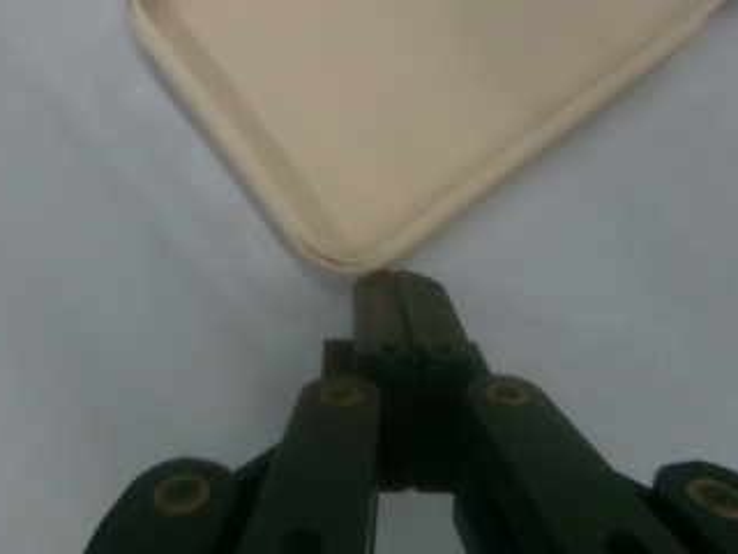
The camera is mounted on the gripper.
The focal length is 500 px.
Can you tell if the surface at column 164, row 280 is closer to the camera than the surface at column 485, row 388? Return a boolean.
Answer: False
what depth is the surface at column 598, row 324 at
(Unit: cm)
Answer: Around 11.2 cm.
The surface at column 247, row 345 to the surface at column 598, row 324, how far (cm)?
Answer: Around 7.8 cm.
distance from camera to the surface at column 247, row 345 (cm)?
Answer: Around 11.2 cm.
